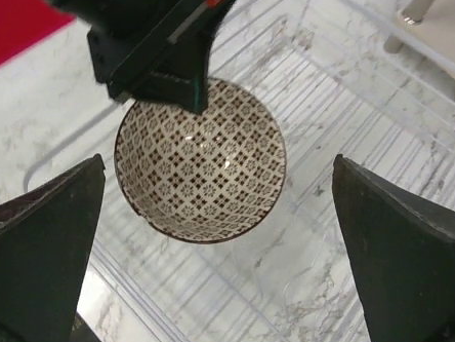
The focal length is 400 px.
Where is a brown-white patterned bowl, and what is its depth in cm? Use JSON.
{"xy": [205, 175], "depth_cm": 31.3}
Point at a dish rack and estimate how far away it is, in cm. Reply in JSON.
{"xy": [271, 291], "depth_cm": 41.1}
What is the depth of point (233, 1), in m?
0.217
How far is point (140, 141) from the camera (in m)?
0.290
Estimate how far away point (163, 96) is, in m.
0.275
